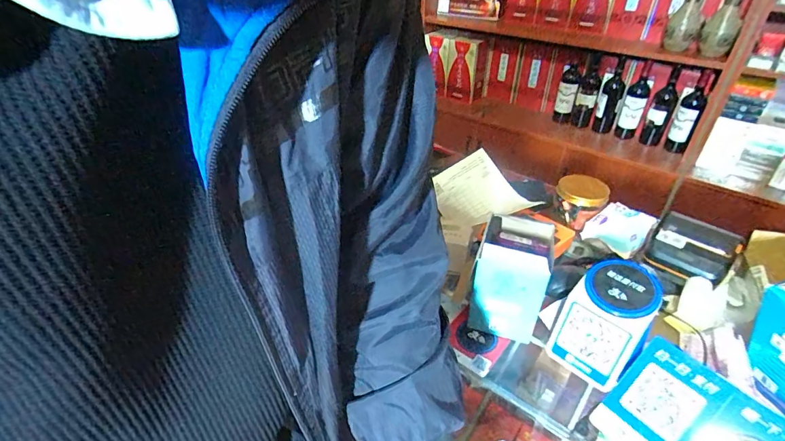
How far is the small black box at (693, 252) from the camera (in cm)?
64.3
